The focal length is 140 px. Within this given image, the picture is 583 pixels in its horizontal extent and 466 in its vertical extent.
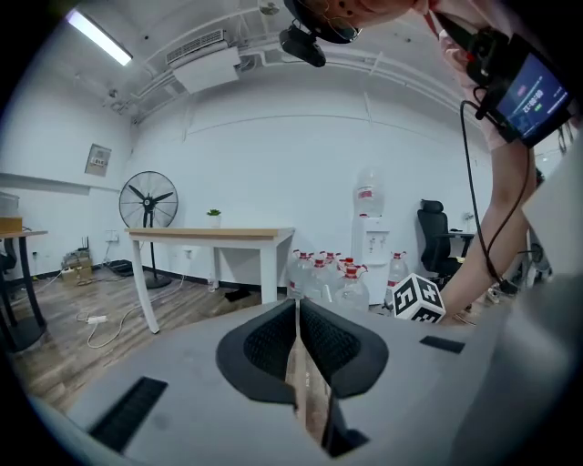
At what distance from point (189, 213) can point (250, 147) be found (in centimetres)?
109.1

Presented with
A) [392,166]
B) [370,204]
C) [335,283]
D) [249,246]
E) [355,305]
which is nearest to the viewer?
[249,246]

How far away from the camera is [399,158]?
136.3 cm

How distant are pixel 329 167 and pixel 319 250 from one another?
922 millimetres

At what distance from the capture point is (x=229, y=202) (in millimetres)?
1439

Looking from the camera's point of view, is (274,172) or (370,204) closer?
(370,204)

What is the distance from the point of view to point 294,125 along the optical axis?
4.578ft

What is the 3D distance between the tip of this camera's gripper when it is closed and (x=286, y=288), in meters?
1.458

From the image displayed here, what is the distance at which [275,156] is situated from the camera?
141.3 cm

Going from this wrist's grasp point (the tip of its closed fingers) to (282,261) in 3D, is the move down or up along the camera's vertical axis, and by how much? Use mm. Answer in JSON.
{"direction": "down", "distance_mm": 261}

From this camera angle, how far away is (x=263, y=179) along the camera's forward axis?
4.673 feet

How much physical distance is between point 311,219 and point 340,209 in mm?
322

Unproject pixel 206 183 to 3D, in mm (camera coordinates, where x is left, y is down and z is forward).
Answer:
(1074, -593, 1437)

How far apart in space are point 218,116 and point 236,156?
0.809 meters

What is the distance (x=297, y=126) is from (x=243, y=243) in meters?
1.620

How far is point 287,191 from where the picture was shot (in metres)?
1.423

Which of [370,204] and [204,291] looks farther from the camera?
[204,291]

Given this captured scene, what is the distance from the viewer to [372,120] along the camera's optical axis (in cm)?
135.8

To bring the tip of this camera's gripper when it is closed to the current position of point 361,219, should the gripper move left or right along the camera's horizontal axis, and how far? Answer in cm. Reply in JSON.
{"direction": "right", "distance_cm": 59.1}

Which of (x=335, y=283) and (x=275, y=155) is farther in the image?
(x=275, y=155)

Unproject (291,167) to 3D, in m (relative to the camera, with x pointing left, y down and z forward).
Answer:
(0.038, -0.715, 1.413)

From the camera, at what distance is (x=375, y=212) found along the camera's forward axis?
1.220 meters

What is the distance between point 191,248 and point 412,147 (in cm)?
318.1

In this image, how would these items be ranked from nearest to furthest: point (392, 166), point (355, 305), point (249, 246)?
point (249, 246)
point (355, 305)
point (392, 166)

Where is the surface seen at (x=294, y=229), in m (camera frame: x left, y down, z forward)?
(0.008, -0.027, 1.433)

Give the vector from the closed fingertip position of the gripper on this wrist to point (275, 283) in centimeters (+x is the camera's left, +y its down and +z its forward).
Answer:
(8.1, 13.5, 37.4)

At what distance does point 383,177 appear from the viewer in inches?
54.36
